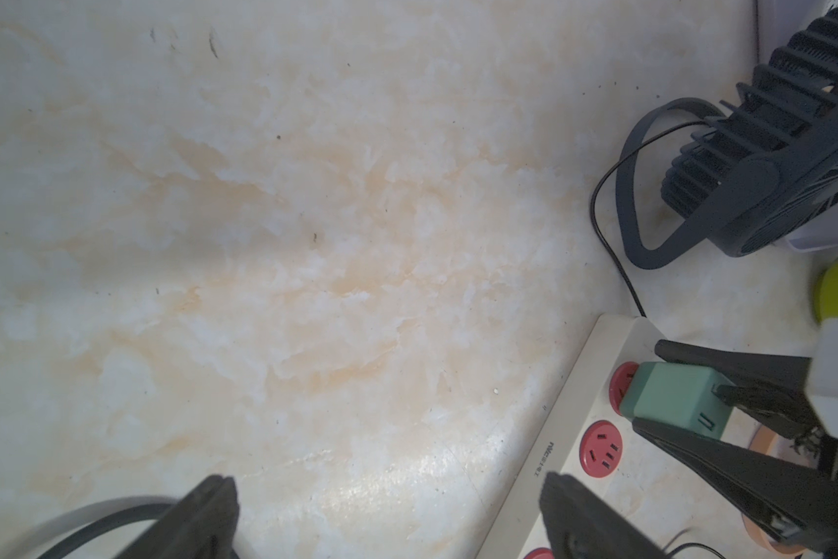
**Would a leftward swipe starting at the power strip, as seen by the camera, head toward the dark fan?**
no

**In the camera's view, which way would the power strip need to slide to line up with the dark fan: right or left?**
right

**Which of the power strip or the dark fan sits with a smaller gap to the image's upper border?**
the dark fan

